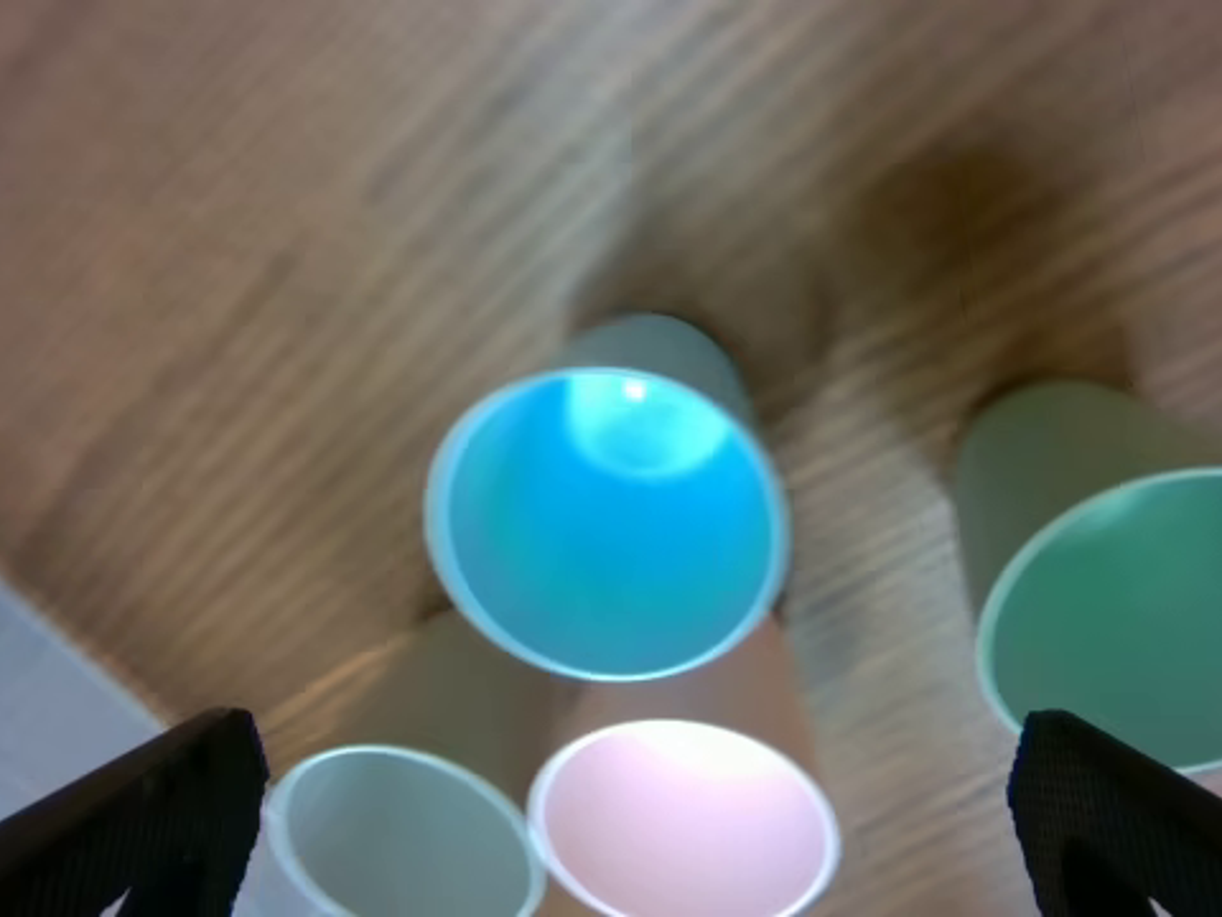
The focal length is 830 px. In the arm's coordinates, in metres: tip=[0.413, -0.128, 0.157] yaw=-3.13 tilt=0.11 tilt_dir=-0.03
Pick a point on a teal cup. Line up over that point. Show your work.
Teal cup: pixel (1182, 582)
Going straight down, the gripper lands at: (680, 397)
Gap right in the image ≈ 0.129 m
Gap up in the image ≈ -0.045 m
Image right, in the arm's axes = (cos(yaw), sin(yaw)) = (cos(-3.13), sin(-3.13)) = (-1.000, -0.012)
Image up, in the arm's axes = (-sin(yaw), cos(yaw)) = (0.012, -1.000)
Move = gap right × image right + gap up × image up = 0.129 × (-1.000, -0.012) + (-0.045) × (0.012, -1.000) = (-0.130, 0.043) m
Goal = tip + move = (0.413, -0.128) + (-0.130, 0.043) = (0.283, -0.085) m
Distance to move = √((-0.130)² + 0.043²) = 0.137 m
Lined up to begin with (within 0.02 m)? 0.137 ≥ 0.02, so no
